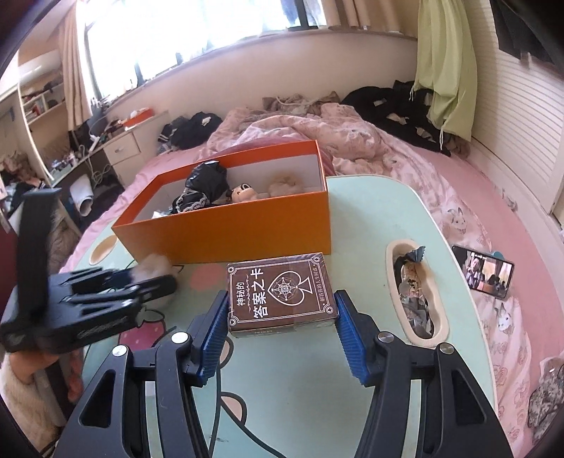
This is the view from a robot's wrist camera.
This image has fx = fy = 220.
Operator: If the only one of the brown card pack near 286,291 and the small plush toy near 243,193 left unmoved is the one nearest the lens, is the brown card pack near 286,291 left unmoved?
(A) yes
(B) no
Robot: A
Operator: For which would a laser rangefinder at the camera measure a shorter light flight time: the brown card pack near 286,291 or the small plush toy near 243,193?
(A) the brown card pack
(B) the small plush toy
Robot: A
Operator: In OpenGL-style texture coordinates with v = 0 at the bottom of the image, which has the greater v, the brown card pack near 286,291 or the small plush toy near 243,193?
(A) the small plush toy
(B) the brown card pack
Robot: A
